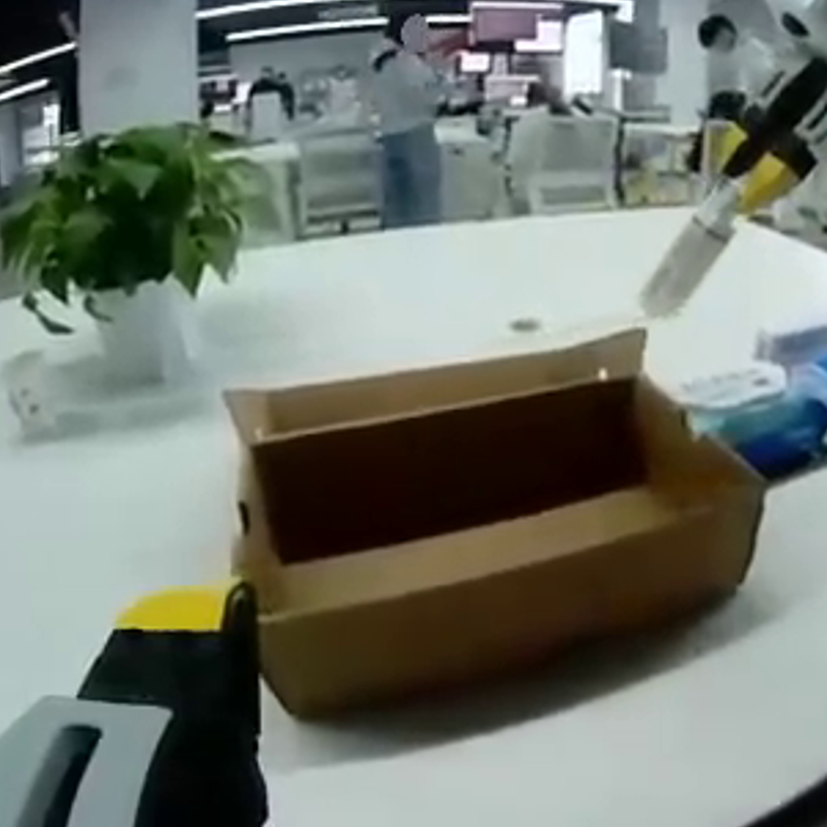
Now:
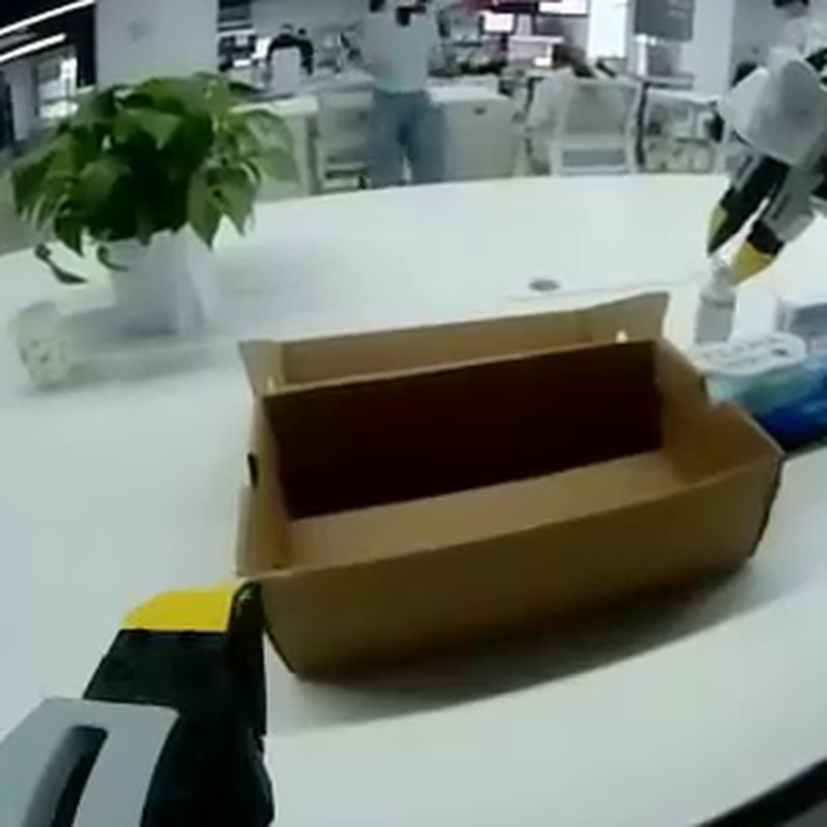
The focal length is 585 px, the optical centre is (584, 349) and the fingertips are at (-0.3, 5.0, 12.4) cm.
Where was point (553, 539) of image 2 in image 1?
[543, 576]
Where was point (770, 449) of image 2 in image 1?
[753, 478]
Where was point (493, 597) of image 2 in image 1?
[483, 635]
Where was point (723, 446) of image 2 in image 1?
[707, 478]
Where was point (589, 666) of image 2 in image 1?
[583, 699]
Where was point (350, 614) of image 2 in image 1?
[343, 655]
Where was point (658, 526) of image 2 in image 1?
[645, 559]
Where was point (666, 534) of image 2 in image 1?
[654, 566]
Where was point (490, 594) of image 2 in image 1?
[480, 633]
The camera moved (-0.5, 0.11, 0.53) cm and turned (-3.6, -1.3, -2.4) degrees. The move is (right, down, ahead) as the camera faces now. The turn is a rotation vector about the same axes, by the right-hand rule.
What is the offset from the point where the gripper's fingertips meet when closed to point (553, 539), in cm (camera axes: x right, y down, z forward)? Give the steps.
In image 1: (543, 576)
Lens distortion: small
With the camera's turn undone = (543, 576) rotated by (3.6, 1.3, 2.4) degrees = (549, 533)
Shift in y = 533 - 539 = -6 px, too small to triangulate
Estimated depth ≈ 26.9 cm
Right of the camera ≈ -1.5 cm
Down from the camera ≈ 9.1 cm
Offset = (right, down, depth) - fingertips = (-1.5, 9.1, 26.9) - (-0.3, 5.0, 12.4) = (-1.2, 4.1, 14.5) cm
Between the fingers? no
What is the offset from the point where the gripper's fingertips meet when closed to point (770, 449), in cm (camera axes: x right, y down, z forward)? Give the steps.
In image 1: (753, 478)
Lens distortion: too large to triangulate
Estimated depth ≈ 32.3 cm
Right of the camera ≈ 10.8 cm
Down from the camera ≈ 5.8 cm
Offset = (right, down, depth) - fingertips = (10.8, 5.8, 32.3) - (-0.3, 5.0, 12.4) = (11.1, 0.8, 19.9) cm
Between the fingers? no
